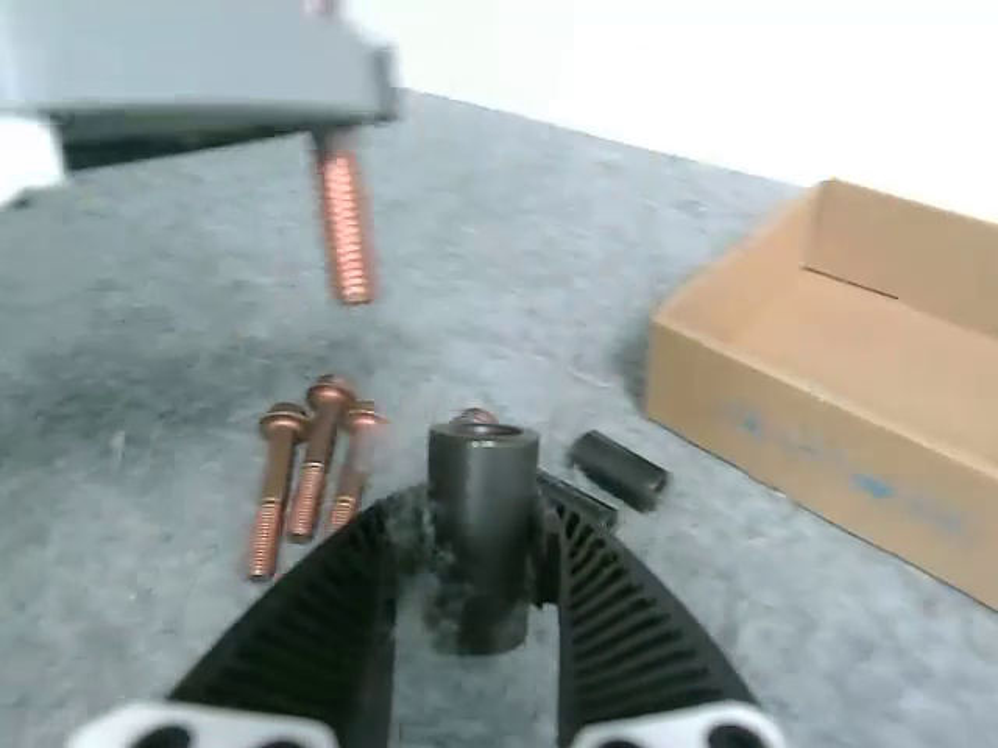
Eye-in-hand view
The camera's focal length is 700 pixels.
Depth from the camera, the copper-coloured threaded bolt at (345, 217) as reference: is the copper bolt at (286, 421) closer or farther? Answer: farther
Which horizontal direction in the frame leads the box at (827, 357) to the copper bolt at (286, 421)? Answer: left
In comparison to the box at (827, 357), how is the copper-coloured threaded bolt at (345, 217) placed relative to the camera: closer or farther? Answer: closer
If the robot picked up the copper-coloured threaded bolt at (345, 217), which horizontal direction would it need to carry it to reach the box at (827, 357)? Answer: right
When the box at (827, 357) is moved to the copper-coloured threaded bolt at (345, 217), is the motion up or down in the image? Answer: up
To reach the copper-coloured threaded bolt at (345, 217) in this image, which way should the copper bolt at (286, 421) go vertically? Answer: up
